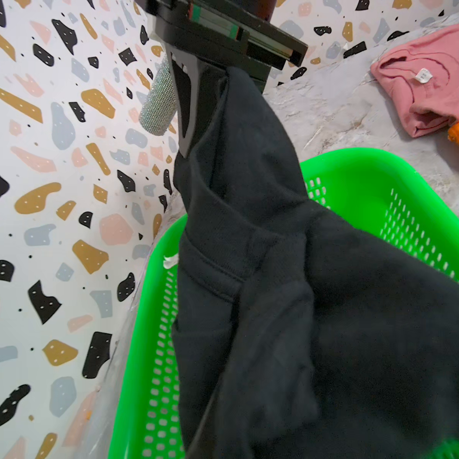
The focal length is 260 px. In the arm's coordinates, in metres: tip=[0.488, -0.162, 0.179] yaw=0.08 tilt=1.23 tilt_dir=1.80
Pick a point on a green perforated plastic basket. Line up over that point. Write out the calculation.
Green perforated plastic basket: pixel (361, 182)
Spot straight below the gripper: (333, 435)
Gap right in the image ≈ 0.077 m
Gap up in the image ≈ 0.185 m
Image right, in the arm's axes = (cos(yaw), sin(yaw)) = (cos(0.08), sin(0.08)) = (0.997, 0.080)
Image up, in the arm's axes = (-sin(yaw), cos(yaw)) = (-0.080, 0.997)
Move = gap right · image right + gap up · image up = 0.077 · (0.997, 0.080) + 0.185 · (-0.080, 0.997) = (0.062, 0.191) m
Goal = tip + move = (0.488, -0.162) + (0.062, 0.191) = (0.550, 0.029) m
Length of the move = √(0.062² + 0.191²) = 0.201 m
Lined up before the move (within 0.02 m)? 0.201 ≥ 0.02, so no
